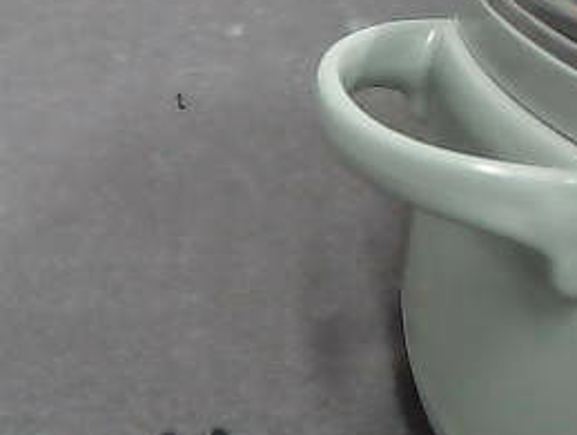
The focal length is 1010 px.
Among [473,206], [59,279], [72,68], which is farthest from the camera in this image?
[72,68]

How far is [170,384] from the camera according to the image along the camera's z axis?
1.026ft

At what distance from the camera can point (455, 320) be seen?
0.237 m

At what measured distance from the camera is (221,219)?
39.2 centimetres

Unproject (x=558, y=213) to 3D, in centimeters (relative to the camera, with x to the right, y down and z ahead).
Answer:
(4.5, -0.1, 17.5)

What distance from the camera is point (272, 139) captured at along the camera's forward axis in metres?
0.447

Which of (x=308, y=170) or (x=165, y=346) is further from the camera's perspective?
(x=308, y=170)

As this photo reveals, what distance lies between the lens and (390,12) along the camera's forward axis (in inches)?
22.60

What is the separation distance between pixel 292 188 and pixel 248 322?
0.087 m

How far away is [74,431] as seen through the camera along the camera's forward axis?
11.59 inches

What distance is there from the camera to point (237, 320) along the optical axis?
1.114 ft

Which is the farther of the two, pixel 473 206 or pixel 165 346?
pixel 165 346

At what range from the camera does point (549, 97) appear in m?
0.185

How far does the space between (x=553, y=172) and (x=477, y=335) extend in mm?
63

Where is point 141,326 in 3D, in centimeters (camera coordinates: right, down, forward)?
(-4.9, 3.7, 33.6)

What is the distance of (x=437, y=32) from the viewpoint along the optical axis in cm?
22.5

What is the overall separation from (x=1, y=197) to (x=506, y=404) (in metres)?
0.248

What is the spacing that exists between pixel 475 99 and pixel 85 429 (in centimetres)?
15.8

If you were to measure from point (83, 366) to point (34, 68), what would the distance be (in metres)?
0.236

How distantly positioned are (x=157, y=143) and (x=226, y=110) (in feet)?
0.145

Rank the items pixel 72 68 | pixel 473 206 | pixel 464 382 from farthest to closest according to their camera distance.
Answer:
1. pixel 72 68
2. pixel 464 382
3. pixel 473 206

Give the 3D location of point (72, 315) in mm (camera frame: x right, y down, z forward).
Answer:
(-74, 34, 340)

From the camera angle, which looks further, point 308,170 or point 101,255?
point 308,170
